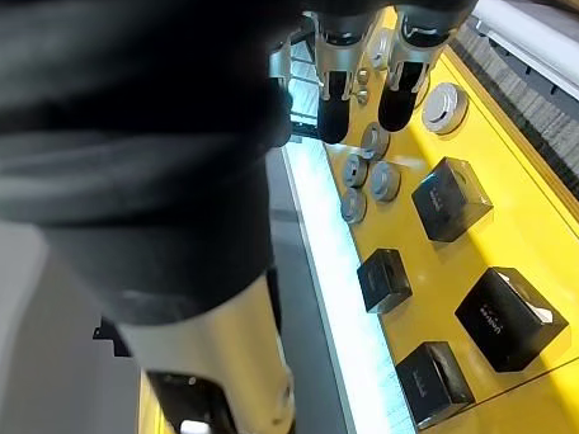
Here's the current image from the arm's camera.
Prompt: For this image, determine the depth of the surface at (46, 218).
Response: roughly 0.06 metres

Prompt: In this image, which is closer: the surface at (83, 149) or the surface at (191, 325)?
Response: the surface at (83, 149)

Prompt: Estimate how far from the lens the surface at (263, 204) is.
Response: roughly 0.08 metres

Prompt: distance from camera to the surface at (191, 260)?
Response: roughly 0.07 metres

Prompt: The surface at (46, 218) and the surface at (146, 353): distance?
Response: roughly 0.04 metres

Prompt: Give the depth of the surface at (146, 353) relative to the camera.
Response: roughly 0.09 metres

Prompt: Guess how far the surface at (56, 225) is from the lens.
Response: roughly 0.07 metres

